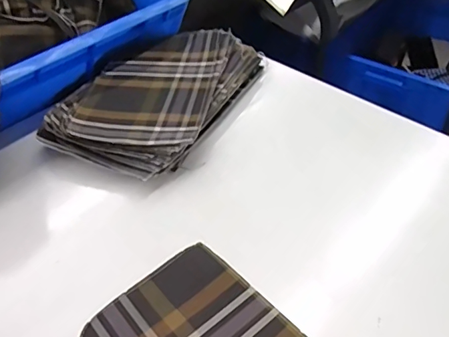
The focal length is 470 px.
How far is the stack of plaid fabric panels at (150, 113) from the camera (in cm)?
60.0
